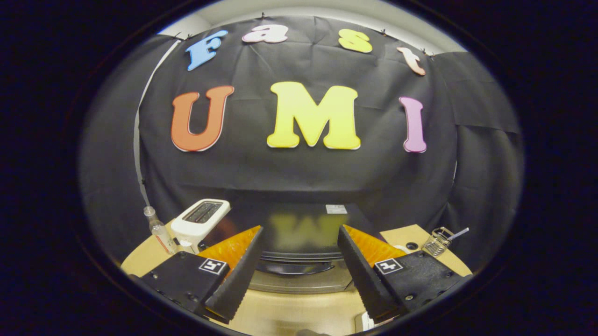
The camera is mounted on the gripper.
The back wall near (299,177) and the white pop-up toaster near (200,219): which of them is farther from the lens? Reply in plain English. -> Seen from the camera, of the back wall near (299,177) and the white pop-up toaster near (200,219) the further one is the back wall.
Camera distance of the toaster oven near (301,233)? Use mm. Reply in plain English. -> The toaster oven near (301,233) appears at a camera distance of 252 mm.
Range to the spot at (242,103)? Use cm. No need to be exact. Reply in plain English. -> The z-distance from the camera to the spot at (242,103) is 49 cm.
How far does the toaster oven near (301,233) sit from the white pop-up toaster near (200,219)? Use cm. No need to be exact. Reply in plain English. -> As the crow flies, the white pop-up toaster near (200,219) to the toaster oven near (301,233) is 27 cm.
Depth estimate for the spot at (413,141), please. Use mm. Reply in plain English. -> The depth of the spot at (413,141) is 532 mm.
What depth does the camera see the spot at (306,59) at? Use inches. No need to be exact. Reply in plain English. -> The spot at (306,59) is at a depth of 19 in.
